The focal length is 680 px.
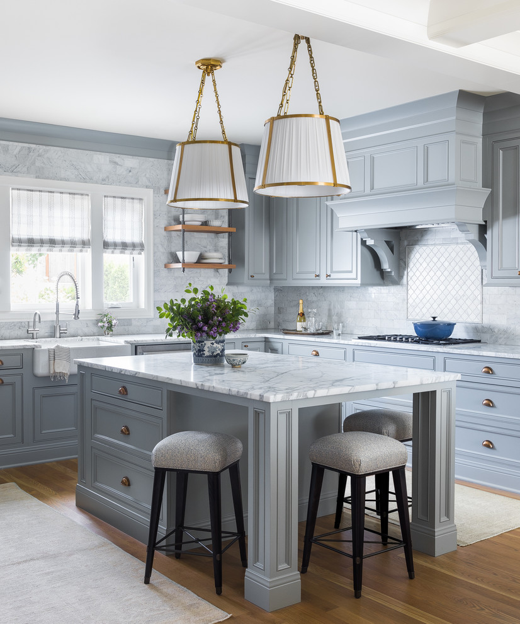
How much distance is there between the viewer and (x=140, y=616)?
8.77 ft

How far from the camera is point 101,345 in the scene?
215 inches

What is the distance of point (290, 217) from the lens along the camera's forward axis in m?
6.48

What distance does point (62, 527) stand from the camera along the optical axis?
146 inches

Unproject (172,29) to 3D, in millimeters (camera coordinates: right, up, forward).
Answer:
(-475, 1522, 3652)

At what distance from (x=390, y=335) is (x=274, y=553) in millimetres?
3296

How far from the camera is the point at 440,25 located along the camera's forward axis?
304 centimetres

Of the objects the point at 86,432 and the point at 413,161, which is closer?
the point at 86,432

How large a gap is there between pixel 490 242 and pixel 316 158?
7.86ft

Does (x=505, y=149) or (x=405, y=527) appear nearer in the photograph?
(x=405, y=527)

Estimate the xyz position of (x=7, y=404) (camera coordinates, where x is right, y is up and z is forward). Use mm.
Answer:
(-1867, -687, 5004)

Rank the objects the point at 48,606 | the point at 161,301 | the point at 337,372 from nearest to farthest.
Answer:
the point at 48,606
the point at 337,372
the point at 161,301

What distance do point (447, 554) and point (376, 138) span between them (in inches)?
128

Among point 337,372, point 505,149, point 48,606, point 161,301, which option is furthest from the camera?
point 161,301

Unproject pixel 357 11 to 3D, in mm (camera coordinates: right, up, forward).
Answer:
(413, 1273, 2867)

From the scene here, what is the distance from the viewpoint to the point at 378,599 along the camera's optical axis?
9.30 feet

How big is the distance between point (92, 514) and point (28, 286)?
2.52 meters

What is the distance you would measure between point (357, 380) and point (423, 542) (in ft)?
3.03

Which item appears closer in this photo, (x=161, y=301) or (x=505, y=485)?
(x=505, y=485)

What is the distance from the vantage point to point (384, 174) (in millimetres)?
5258

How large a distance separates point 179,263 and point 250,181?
3.55 feet

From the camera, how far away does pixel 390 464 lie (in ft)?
9.55

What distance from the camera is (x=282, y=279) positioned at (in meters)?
6.61
